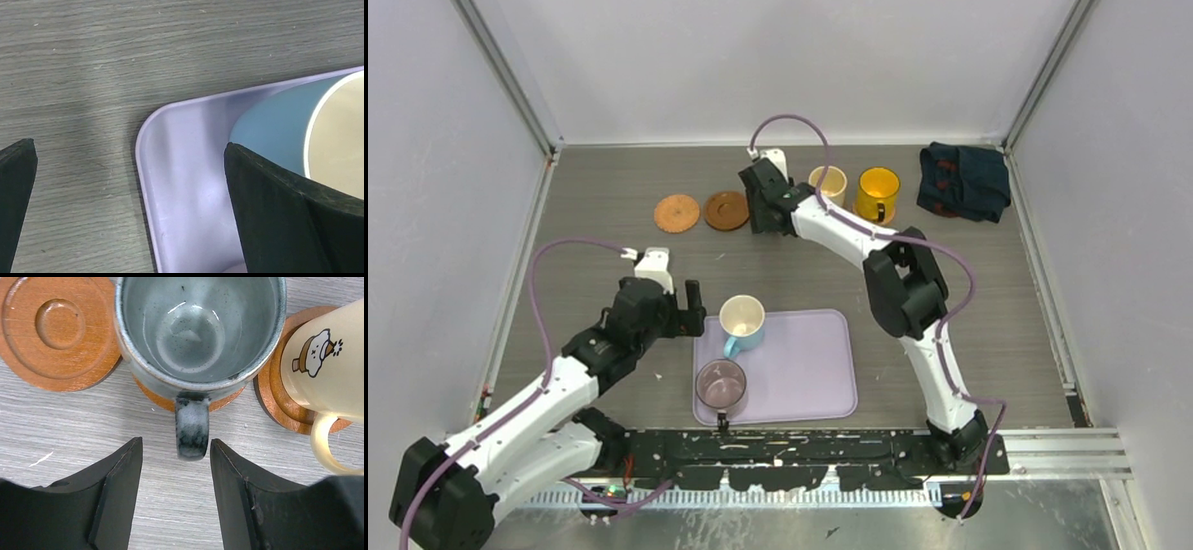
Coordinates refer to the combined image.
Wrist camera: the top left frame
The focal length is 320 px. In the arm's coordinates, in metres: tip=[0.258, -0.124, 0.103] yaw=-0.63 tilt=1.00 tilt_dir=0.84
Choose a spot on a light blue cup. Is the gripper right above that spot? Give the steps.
Light blue cup: at (274, 126)
Where the gripper would land: (110, 146)
Error right in the image ≈ 0.082 m
Error up in the image ≈ 0.013 m
Image right, in the arm's axes = (cos(yaw), sin(yaw)) = (cos(-0.63), sin(-0.63)) = (0.808, -0.589)
Image up, in the arm's axes = (-sin(yaw), cos(yaw)) = (0.589, 0.808)
Move = error right · image right + error up · image up = 0.082 · (0.808, -0.589) + 0.013 · (0.589, 0.808) = (0.074, -0.038) m
Goal = tip + move = (0.258, -0.124) + (0.074, -0.038) = (0.332, -0.162) m
Length of the move = √(0.074² + (-0.038)²) = 0.083 m
Lined up (within 0.02 m)? 0.083 ≥ 0.02, so no
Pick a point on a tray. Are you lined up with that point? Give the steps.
Tray: at (176, 183)
Where the gripper would land: (110, 146)
Error right in the image ≈ 0.050 m
Error up in the image ≈ -0.026 m
Image right, in the arm's axes = (cos(yaw), sin(yaw)) = (cos(-0.63), sin(-0.63)) = (0.808, -0.589)
Image up, in the arm's axes = (-sin(yaw), cos(yaw)) = (0.589, 0.808)
Move = error right · image right + error up · image up = 0.050 · (0.808, -0.589) + (-0.026) · (0.589, 0.808) = (0.025, -0.050) m
Goal = tip + move = (0.258, -0.124) + (0.025, -0.050) = (0.283, -0.174) m
Length of the move = √(0.025² + (-0.050)²) = 0.056 m
Lined up (within 0.02 m)? 0.056 ≥ 0.02, so no
